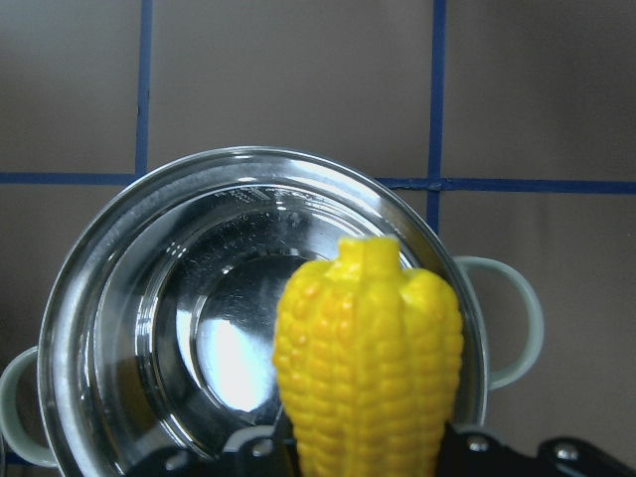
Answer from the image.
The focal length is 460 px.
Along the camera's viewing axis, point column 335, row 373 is 11.3 cm out.
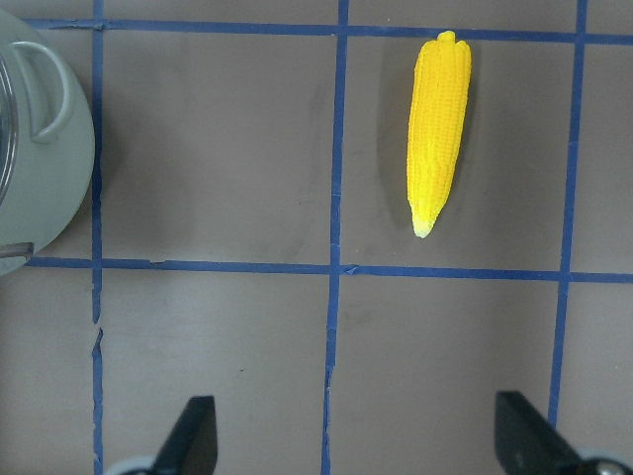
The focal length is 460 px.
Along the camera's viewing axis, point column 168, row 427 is 48.3 cm out.
